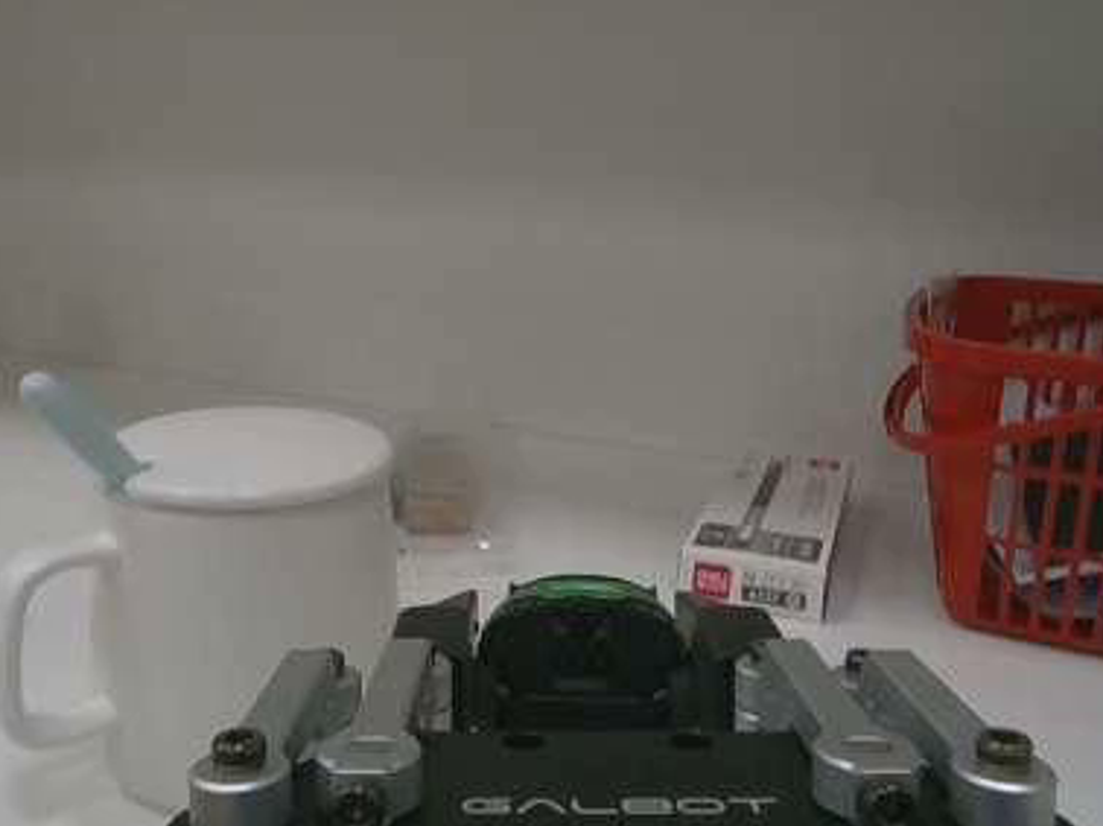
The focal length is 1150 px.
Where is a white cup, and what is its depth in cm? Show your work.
Location: (240, 553)
Opposite edges: (83, 737), (356, 421)
Apparent size = sqrt((356 - 83)^2 + (737 - 421)^2) = 418 px
Real size: about 11.8 cm
Depth = focal length * real size / apparent size = 1150 * 11.8 / 418 = 32.5 cm
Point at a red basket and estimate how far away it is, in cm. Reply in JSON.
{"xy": [1098, 442], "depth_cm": 38.8}
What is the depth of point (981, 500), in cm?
41.9
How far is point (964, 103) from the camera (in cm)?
55.0
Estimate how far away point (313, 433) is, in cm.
35.1
